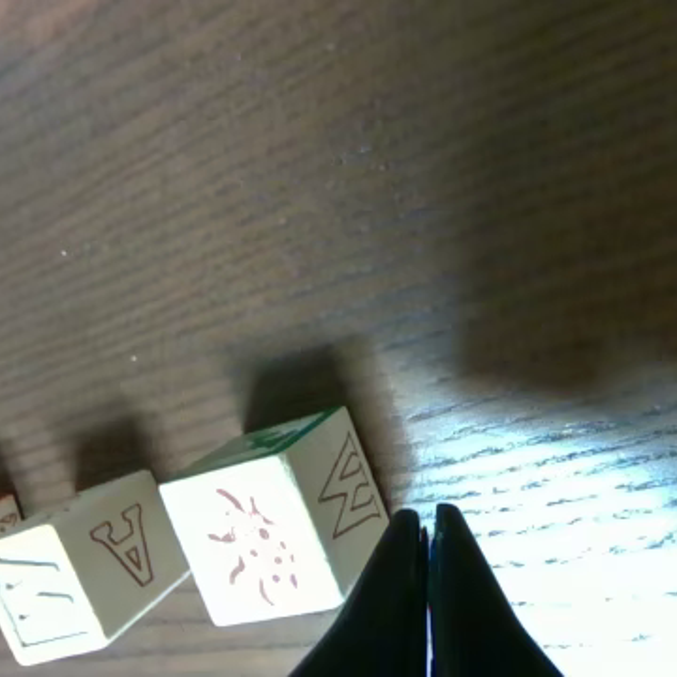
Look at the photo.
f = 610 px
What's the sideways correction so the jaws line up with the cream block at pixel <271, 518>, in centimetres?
Around 2.6 centimetres left.
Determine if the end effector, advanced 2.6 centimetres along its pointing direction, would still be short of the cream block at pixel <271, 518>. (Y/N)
N
